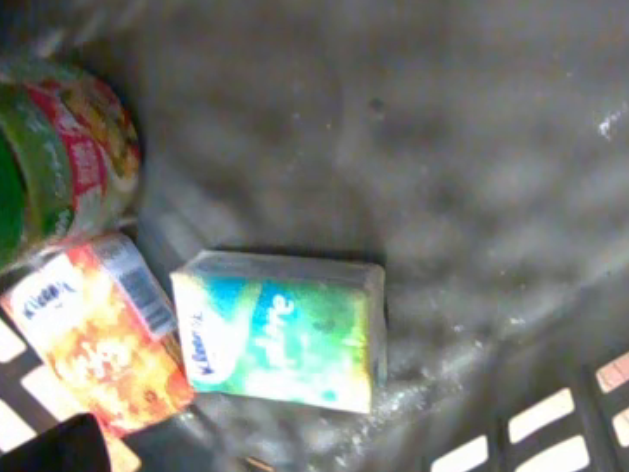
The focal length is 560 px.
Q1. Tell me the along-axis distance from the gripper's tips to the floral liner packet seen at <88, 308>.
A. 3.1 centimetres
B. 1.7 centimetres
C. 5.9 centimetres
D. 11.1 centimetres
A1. D

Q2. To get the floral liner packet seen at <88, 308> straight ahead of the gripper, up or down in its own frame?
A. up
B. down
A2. B

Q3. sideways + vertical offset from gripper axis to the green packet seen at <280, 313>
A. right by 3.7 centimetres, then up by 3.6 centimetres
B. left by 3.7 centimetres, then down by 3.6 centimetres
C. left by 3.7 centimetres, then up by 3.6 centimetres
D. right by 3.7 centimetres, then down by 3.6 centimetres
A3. B

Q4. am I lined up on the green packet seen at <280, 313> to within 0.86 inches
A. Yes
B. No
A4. B

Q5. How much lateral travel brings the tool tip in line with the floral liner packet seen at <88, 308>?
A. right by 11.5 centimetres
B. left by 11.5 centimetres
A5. B

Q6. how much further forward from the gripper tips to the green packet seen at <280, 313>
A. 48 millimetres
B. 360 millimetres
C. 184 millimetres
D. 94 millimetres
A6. D

